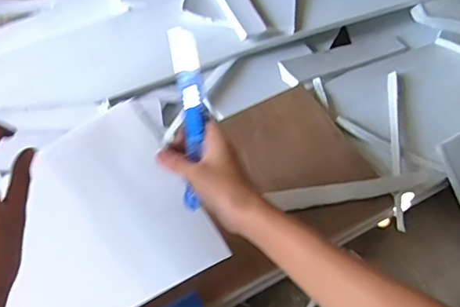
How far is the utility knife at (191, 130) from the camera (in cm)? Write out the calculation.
Edges: (181, 27), (200, 206)
True size parallel to the image plane ≈ 17.4 cm
Apparent size = √((200 − 181)² + (206 − 27)²) = 180 px
Focal length ≈ 470 px
Distance from the camera = focal length × true size / apparent size = 470 × 17.4 / 180 = 45.4 cm
